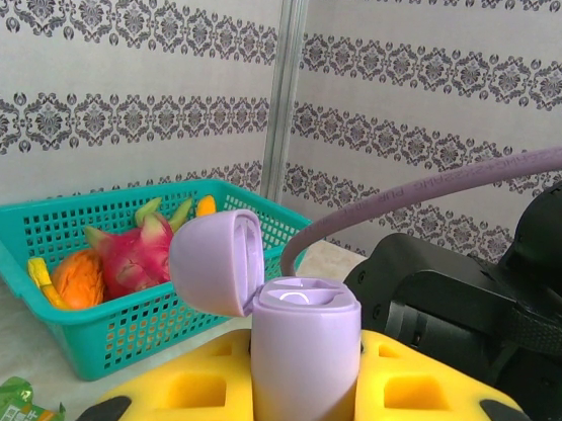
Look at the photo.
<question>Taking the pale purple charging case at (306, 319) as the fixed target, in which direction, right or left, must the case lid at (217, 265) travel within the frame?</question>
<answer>right</answer>
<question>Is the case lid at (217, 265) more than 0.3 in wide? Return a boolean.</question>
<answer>True</answer>
